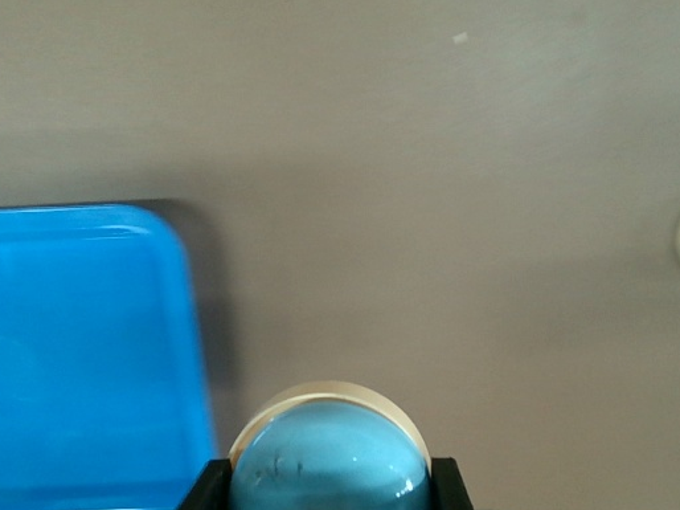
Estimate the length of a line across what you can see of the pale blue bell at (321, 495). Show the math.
Actual size ≈ 5.4 cm
Endpoints: (229, 495), (430, 495)
Size in pixels = 430 - 229 = 201 px
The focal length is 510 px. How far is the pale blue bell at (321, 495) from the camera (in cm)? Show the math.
Distance from the camera = focal length × actual size / size in pixels = 510 × 5.4 / 201 = 13.7 cm
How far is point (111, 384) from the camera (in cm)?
36.3
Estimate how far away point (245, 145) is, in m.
0.319
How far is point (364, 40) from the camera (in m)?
0.302
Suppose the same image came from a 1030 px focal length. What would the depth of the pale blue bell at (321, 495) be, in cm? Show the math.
Distance from the camera = focal length × actual size / size in pixels = 1030 × 5.4 / 201 = 27.7 cm
